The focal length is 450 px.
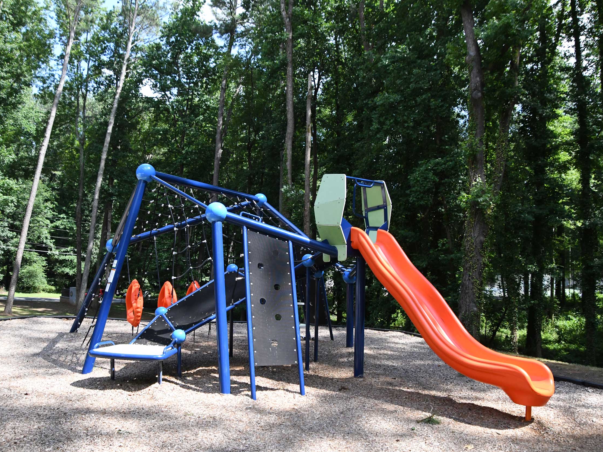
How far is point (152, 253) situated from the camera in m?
19.1

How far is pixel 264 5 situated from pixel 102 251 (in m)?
13.7

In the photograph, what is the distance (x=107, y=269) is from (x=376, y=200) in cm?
543

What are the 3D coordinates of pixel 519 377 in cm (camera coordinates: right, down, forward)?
(210, 145, 427)

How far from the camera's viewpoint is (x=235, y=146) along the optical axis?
22950 millimetres

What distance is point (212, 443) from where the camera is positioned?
11.6ft

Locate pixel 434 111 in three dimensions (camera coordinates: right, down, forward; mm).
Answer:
(4160, -3583, 13910)

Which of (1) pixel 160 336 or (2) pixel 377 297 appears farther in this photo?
(2) pixel 377 297

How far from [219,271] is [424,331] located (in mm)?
2442

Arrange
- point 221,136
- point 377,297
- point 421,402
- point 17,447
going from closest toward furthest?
point 17,447
point 421,402
point 377,297
point 221,136

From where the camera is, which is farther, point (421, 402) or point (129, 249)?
point (129, 249)

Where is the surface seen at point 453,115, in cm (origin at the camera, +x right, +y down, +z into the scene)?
(496, -363, 1455)

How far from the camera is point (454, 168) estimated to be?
13926 mm

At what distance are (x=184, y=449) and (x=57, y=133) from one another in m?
24.4

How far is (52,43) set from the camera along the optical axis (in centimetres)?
2083

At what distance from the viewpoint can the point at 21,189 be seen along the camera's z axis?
2291 centimetres

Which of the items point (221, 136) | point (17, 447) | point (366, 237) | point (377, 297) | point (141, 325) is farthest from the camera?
point (221, 136)

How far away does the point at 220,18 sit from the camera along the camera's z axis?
68.4ft

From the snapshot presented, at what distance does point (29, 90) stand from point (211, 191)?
55.0 feet

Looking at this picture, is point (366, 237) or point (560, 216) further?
point (560, 216)

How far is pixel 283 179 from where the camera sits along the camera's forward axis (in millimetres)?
19105

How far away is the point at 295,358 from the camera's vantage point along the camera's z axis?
535 cm

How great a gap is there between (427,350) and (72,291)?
20.4 metres
